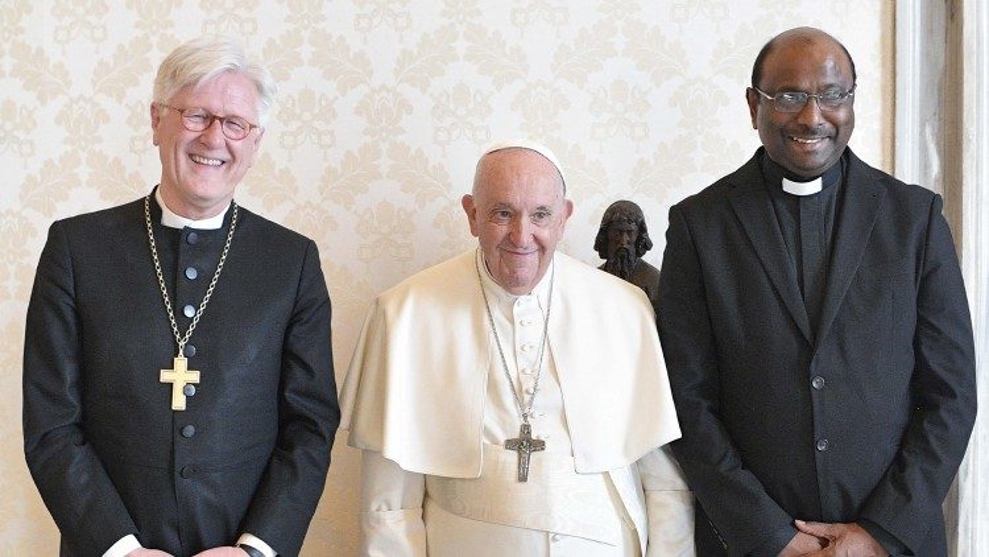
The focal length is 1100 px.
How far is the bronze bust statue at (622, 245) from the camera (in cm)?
319.5
